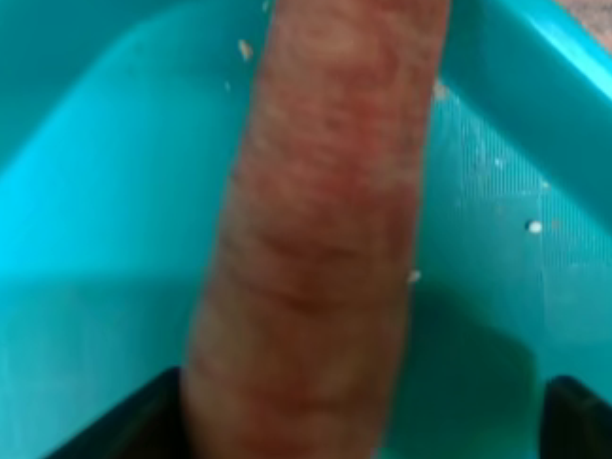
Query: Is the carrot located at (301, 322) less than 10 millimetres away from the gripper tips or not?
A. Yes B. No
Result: B
